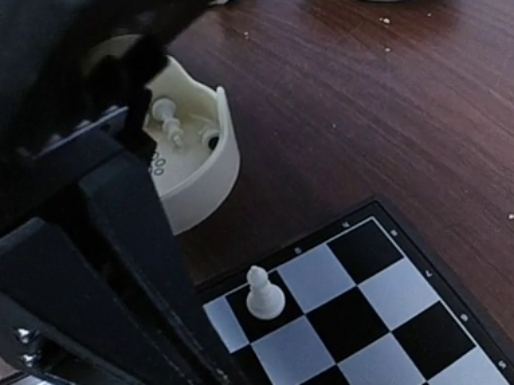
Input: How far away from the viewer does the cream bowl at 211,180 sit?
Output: Its depth is about 0.285 m.
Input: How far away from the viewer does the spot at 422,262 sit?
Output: Its depth is about 0.233 m.
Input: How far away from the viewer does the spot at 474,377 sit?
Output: Its depth is about 0.187 m.
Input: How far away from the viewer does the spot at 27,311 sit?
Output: Its depth is about 0.086 m.
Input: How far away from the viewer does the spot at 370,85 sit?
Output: Its depth is about 0.361 m.
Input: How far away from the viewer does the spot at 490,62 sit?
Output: Its depth is about 0.359 m.
